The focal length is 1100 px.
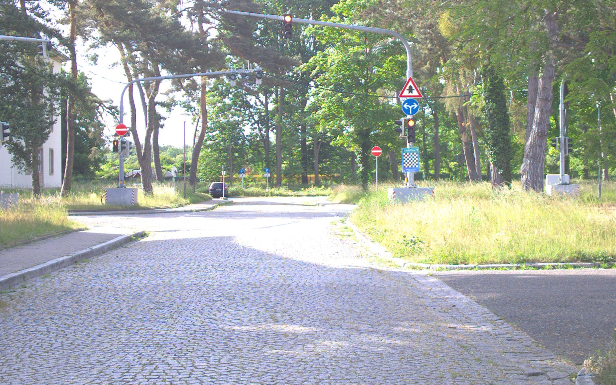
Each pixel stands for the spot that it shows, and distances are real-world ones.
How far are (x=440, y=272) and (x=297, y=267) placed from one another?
2.41 metres

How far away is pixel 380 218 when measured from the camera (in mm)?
29758

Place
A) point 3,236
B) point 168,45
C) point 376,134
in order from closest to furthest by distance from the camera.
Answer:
point 3,236 < point 168,45 < point 376,134

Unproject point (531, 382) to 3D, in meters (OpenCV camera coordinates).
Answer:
(1.74, 1.49, 8.51)

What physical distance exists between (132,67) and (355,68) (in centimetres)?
1627

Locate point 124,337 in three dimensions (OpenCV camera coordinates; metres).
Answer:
(-1.71, 1.40, 10.40)

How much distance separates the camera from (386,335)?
35.0ft

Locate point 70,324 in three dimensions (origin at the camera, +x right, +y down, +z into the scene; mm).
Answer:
(-2446, 1406, 11435)

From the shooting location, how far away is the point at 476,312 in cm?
1271

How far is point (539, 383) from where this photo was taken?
8.58 metres

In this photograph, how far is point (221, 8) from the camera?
257 ft

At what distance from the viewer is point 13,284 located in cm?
1589

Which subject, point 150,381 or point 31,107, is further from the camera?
point 31,107

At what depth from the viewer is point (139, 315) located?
39.4 feet

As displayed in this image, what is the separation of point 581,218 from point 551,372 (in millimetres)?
12618

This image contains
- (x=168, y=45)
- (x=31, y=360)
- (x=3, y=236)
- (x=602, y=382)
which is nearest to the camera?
(x=602, y=382)

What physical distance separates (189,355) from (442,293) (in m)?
6.44

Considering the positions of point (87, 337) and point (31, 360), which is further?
point (87, 337)

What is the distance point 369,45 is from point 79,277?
52.2 meters

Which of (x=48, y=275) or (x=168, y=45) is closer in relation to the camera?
(x=48, y=275)

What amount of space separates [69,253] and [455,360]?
13.3m

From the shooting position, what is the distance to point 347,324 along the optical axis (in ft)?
37.4

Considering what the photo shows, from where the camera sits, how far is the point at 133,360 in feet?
30.0
